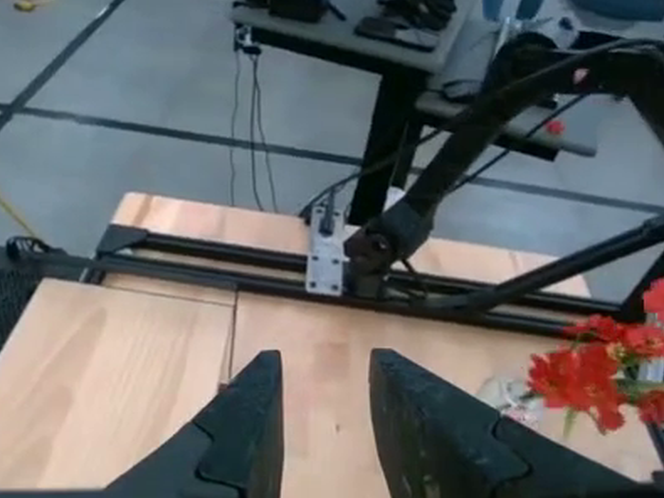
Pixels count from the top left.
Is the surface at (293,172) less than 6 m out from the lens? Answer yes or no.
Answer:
yes
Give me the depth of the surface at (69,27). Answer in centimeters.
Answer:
322 cm
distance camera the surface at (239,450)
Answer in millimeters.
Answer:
64 mm
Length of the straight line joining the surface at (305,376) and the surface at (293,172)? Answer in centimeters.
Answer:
189 cm
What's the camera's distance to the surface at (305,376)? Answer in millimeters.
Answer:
672 mm
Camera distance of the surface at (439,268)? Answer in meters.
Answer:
0.86 m
